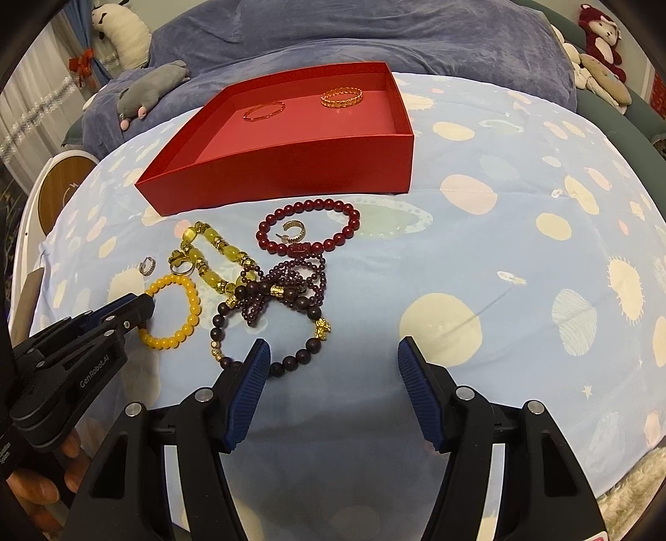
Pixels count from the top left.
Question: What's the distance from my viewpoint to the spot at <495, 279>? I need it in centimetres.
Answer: Roughly 13.7 cm

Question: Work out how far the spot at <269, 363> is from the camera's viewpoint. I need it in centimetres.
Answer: Roughly 12.0 cm

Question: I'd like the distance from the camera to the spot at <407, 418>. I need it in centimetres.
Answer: Roughly 11.0 cm

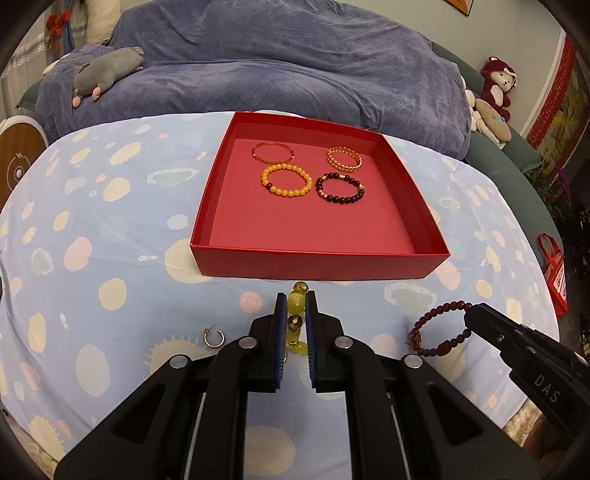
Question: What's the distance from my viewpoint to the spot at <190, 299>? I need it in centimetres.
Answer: Roughly 17.7 cm

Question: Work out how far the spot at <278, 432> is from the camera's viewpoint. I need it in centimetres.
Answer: Roughly 12.6 cm

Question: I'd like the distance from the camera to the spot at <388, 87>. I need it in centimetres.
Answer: Roughly 90.0 cm

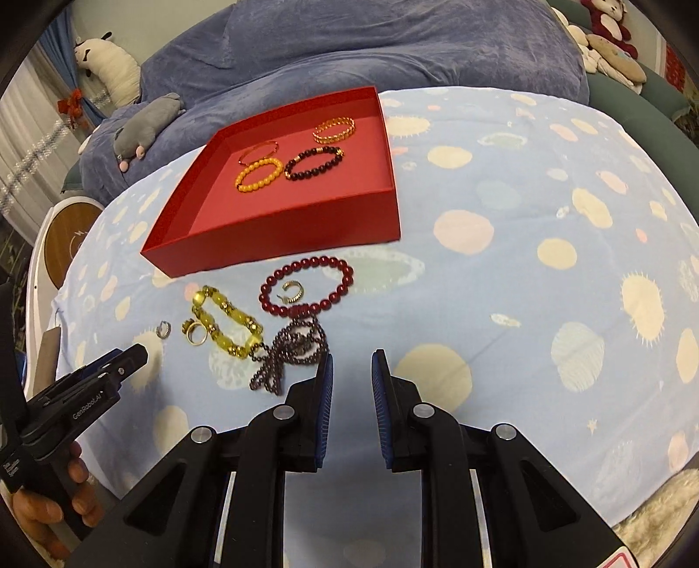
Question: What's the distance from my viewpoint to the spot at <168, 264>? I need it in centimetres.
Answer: Roughly 22.2 cm

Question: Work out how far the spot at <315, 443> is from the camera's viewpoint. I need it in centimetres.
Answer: Roughly 6.9 cm

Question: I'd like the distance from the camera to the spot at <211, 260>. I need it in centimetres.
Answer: Roughly 21.8 cm

